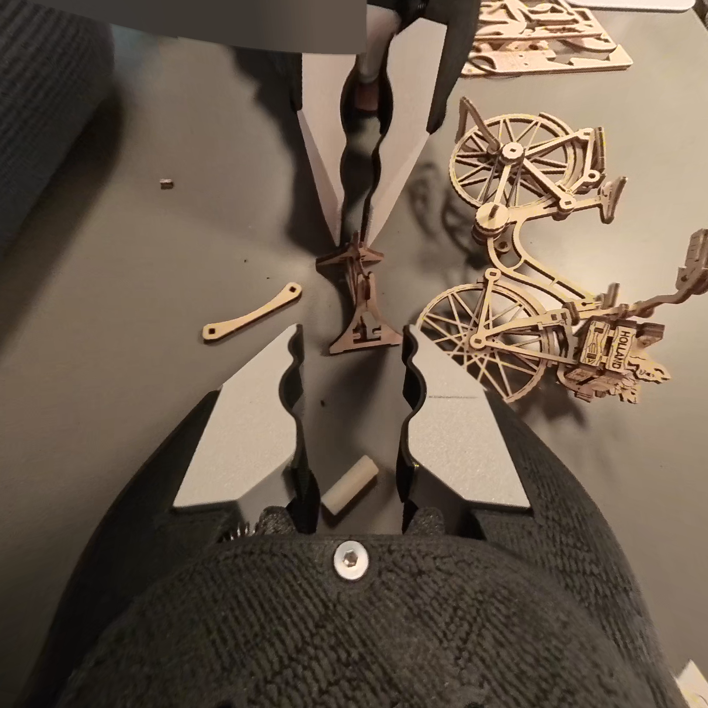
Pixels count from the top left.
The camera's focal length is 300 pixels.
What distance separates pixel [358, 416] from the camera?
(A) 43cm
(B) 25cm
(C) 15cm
C
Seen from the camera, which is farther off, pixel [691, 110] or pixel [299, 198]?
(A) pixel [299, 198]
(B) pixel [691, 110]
B
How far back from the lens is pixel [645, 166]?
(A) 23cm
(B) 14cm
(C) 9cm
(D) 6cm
A
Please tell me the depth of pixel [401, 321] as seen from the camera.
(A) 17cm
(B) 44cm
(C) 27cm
A
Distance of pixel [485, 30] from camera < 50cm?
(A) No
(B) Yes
B
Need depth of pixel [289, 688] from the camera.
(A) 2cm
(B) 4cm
B
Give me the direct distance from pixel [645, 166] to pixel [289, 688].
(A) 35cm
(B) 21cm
A
